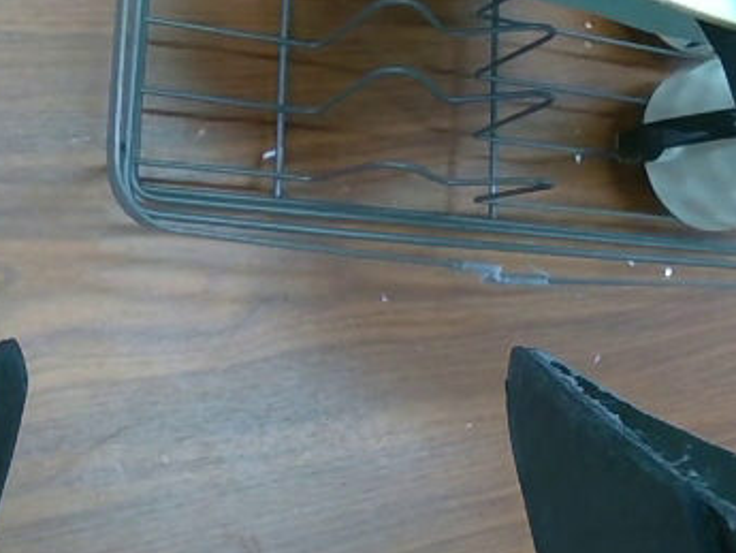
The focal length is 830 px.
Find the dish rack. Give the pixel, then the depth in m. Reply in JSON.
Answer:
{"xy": [124, 22], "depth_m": 0.346}

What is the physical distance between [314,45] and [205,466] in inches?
7.68

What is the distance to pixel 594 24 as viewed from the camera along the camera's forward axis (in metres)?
0.45

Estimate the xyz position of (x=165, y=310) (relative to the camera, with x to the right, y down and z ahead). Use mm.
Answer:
(-88, 14, 358)

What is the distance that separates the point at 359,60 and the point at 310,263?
0.10 meters

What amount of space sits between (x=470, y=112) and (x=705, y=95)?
0.11m

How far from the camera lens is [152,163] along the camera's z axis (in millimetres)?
350

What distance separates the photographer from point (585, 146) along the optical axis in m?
0.45

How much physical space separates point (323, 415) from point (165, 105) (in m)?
0.16

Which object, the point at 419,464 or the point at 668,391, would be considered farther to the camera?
the point at 668,391

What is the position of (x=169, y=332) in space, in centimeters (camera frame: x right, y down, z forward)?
(-8.6, 2.4, 35.8)

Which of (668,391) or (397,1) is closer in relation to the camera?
(397,1)

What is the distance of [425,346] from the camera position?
0.41 meters

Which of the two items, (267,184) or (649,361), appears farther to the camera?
(649,361)

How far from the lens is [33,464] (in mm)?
336

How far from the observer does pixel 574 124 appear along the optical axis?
444mm

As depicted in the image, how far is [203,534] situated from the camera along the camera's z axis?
0.37m

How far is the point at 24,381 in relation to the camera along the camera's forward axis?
5.80 inches
